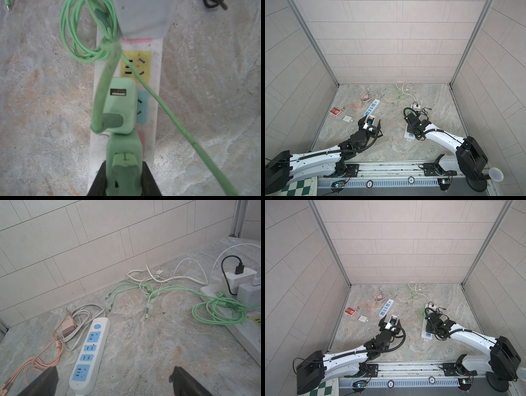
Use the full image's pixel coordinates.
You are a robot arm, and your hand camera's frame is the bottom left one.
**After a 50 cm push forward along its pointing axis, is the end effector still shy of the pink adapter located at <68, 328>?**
Nope.

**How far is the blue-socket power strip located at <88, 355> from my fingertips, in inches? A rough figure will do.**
10 in.

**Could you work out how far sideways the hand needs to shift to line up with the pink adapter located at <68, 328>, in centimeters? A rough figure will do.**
15 cm left.

